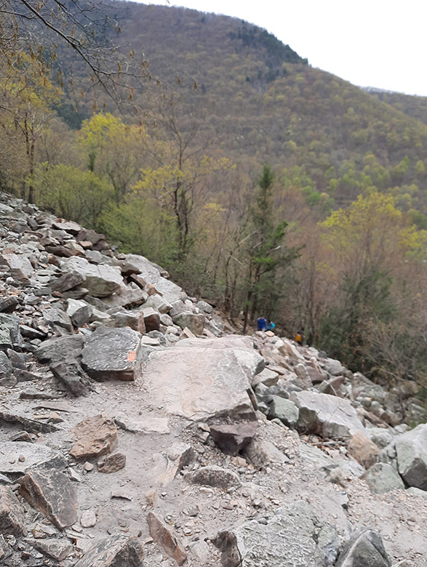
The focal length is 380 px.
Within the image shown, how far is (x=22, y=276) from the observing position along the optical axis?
5.59 metres

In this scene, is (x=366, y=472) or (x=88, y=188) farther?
(x=88, y=188)

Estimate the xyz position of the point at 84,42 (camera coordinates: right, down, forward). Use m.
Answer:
(-0.98, -1.82, 2.94)

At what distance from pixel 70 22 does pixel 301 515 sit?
13.1 feet

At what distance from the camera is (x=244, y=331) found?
44.4 feet

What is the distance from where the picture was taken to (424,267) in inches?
737

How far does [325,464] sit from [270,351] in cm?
480

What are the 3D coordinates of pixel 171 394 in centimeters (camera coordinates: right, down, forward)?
(-42, 110, 379)

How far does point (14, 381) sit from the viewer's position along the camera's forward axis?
11.4 feet

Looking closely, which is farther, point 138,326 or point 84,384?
point 138,326

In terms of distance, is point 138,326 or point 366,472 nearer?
point 366,472

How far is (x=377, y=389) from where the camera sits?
1104 cm

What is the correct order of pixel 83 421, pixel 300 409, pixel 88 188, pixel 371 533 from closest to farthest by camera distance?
pixel 371 533
pixel 83 421
pixel 300 409
pixel 88 188

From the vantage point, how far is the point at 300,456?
3450 millimetres

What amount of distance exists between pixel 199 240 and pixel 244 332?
402 cm

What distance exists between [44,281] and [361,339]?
11509 millimetres

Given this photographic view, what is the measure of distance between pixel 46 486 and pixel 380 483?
2.89m

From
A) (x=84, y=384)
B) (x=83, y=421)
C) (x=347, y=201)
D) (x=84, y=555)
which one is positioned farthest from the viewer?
(x=347, y=201)

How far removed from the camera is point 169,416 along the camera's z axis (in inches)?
136

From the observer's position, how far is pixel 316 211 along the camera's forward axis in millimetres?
33850

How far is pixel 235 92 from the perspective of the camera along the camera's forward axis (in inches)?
2771

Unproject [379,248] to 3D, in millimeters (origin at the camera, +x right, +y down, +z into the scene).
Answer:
(7682, -1630, 17876)

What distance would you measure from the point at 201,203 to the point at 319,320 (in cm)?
693
